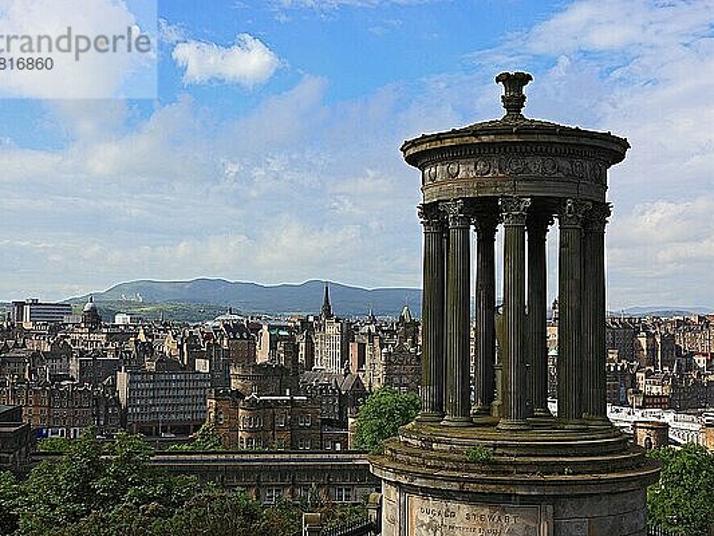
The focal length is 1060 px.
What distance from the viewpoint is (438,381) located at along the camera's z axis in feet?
73.0

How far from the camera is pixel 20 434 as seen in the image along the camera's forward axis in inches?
2926

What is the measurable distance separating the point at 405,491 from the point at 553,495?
2.99 m

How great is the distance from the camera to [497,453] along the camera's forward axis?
66.0ft

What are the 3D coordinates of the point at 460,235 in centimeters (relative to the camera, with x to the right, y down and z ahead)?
(209, -67, 2156)

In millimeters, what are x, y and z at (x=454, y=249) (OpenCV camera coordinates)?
(1983, -367, 21561)

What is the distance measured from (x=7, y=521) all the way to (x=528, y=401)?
24.8 m

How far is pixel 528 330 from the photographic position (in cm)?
2139

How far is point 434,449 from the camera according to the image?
2092 cm

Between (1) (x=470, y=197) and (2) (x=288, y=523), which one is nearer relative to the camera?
(1) (x=470, y=197)

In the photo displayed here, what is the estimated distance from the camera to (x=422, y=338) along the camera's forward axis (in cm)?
2250

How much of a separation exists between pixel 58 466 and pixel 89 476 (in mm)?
1909

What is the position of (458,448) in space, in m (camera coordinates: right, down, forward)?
(1.96, 3.47, 20.50)

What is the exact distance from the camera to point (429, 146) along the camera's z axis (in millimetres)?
22030

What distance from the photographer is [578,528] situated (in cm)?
2011

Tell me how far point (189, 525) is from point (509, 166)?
687 inches

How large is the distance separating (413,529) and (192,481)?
1009 inches

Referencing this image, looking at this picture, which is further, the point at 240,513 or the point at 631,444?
the point at 240,513

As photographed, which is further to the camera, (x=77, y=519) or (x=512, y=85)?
(x=77, y=519)

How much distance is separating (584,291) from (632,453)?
337 centimetres

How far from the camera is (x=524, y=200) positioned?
2112 centimetres
